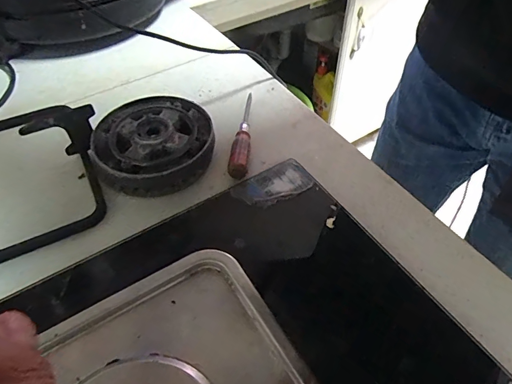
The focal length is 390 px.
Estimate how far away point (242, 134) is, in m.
0.443
